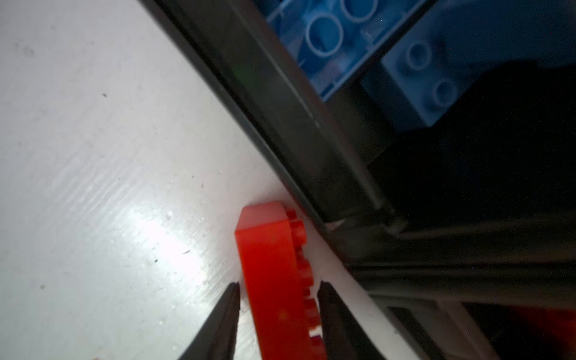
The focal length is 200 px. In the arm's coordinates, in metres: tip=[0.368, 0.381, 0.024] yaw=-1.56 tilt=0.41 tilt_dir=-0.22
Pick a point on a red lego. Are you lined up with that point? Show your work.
Red lego: at (274, 280)
Going straight down, the gripper lands at: (281, 295)
Offset right in the picture ≈ -0.005 m
Offset up in the picture ≈ 0.019 m
Picture right, in the arm's axes = (cos(yaw), sin(yaw)) = (cos(-1.56), sin(-1.56)) = (0.011, -1.000)
Picture up, in the arm's axes = (-sin(yaw), cos(yaw)) = (1.000, 0.011)
Move = offset right · picture right + offset up · picture up = -0.005 · (0.011, -1.000) + 0.019 · (1.000, 0.011) = (0.019, 0.005) m
Goal = tip + move = (0.368, 0.381) + (0.019, 0.005) = (0.387, 0.386) m
Length of the move = √(0.019² + 0.005²) = 0.01965 m
Lined up (within 0.02 m)? 0.01965 < 0.02, so yes
